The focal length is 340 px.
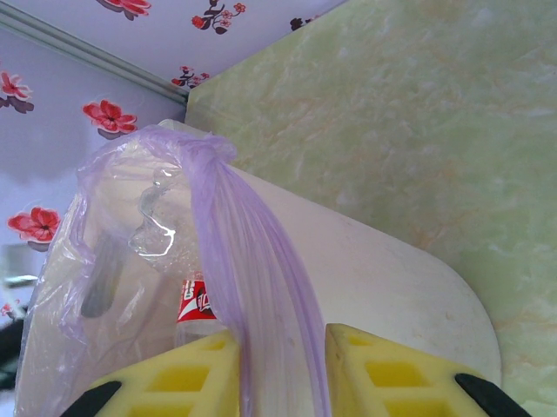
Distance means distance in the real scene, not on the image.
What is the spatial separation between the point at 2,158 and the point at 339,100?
0.632 metres

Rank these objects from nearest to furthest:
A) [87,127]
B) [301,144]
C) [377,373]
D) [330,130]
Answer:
[377,373], [330,130], [301,144], [87,127]

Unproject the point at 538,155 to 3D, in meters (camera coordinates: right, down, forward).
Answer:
(0.230, -0.048, 0.299)

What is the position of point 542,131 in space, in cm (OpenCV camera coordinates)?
(23.4, -6.9, 30.0)

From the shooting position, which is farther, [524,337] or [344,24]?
[344,24]

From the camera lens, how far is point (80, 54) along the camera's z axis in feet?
2.338

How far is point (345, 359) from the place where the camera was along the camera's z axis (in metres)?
0.074

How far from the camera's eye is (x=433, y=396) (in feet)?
0.197

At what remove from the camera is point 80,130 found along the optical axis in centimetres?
72.8

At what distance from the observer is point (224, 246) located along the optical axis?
0.099 meters

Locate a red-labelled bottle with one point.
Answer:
[196, 300]

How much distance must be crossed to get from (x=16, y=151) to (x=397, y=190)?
0.703 m

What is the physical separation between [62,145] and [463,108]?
74.0 centimetres

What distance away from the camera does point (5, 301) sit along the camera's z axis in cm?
63.4

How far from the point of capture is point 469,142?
0.342m

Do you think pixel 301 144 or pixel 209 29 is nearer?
pixel 301 144

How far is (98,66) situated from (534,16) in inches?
30.86

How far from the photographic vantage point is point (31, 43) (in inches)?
26.40
